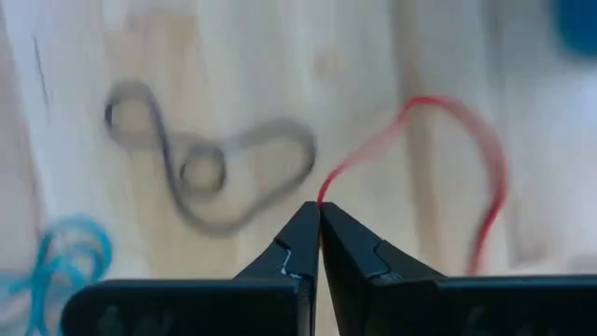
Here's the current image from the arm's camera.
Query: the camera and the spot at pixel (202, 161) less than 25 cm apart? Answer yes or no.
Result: Yes.
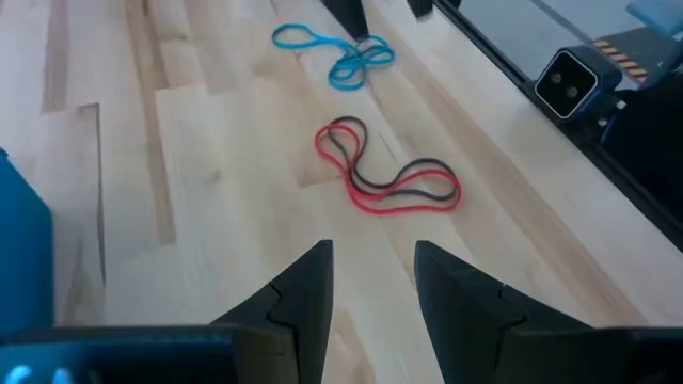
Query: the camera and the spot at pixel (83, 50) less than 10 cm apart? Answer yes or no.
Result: No.
